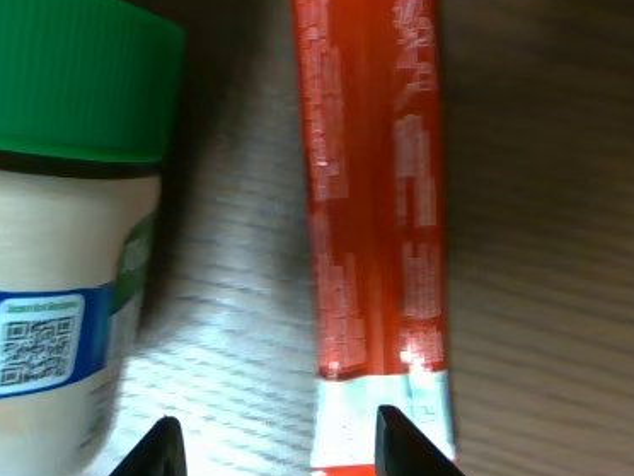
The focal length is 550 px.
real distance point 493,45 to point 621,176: 39 mm
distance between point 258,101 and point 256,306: 47 mm
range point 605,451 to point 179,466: 105 mm
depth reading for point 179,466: 87 mm
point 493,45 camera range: 120 mm
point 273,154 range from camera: 124 mm
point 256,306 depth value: 131 mm
